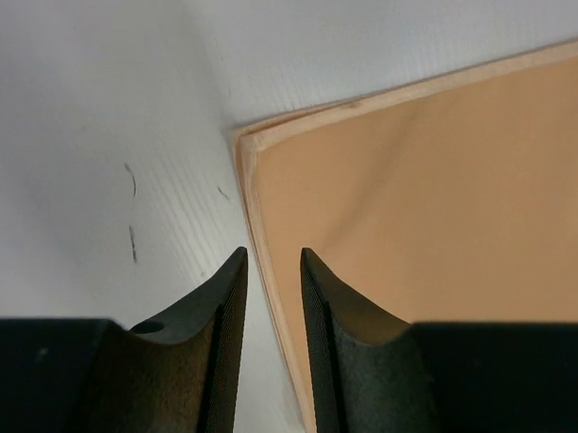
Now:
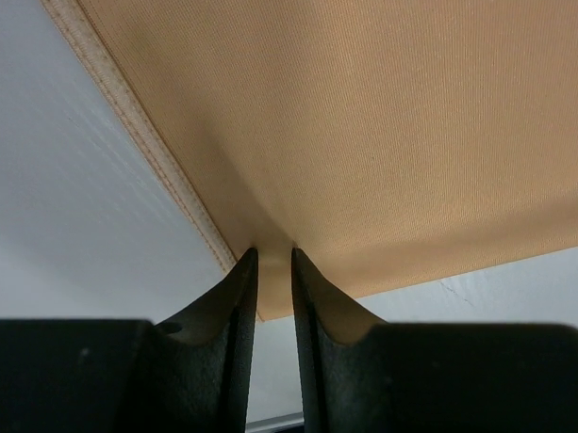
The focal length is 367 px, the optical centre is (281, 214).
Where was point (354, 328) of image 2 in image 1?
on the gripper
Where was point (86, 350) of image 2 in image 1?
on the gripper
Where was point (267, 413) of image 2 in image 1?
out of view
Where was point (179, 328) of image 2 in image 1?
on the gripper
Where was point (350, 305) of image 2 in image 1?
on the gripper
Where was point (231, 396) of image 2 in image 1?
on the gripper
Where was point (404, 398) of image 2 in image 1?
on the gripper
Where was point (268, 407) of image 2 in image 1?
out of view
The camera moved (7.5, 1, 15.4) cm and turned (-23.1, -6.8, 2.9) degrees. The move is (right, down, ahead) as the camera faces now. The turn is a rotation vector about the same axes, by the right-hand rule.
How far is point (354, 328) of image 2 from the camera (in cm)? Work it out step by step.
Match in image 1: it moves with the camera, so can't triangulate
Depth ≈ 7.2 cm
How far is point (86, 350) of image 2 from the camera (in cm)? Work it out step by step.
Match in image 1: it moves with the camera, so can't triangulate
Depth ≈ 3.1 cm
